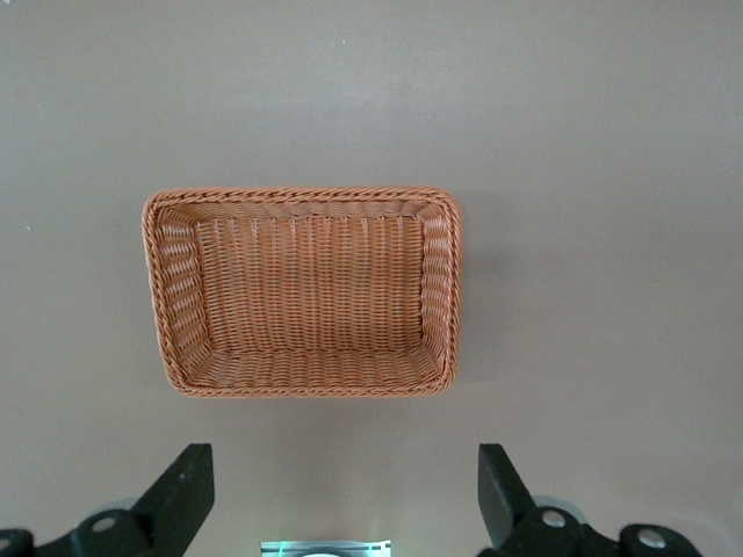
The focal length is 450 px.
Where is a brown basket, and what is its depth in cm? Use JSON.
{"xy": [302, 290], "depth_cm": 56.1}
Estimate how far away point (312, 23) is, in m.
0.486
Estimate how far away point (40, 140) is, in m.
0.514
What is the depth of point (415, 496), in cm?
64.4
